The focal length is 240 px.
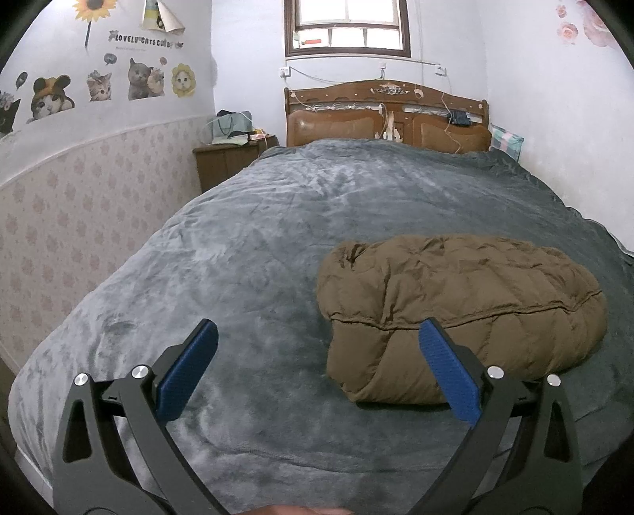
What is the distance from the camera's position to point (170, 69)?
122.9 centimetres

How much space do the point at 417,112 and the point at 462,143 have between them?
0.469 m

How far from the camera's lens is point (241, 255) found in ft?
1.647

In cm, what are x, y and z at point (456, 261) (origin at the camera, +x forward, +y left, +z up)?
(32.3, -20.9, -1.2)

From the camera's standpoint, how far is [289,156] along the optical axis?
1499 millimetres

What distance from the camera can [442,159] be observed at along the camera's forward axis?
1.408 metres

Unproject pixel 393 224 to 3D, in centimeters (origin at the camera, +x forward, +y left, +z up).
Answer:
(64.2, -21.1, 8.1)

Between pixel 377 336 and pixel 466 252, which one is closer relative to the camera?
pixel 377 336

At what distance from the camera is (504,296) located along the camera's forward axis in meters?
0.240

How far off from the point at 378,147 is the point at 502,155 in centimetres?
104.7

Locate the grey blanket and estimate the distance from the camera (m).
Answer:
(245,245), 0.539 m

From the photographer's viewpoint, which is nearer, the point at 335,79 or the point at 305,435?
the point at 305,435

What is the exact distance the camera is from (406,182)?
1.010 meters

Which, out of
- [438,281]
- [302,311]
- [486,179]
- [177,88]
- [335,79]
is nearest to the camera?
[438,281]

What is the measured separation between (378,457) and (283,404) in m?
0.121

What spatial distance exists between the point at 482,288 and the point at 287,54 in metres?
2.356

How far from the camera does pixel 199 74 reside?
5.219 ft

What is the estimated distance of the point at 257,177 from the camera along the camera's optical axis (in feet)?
3.534
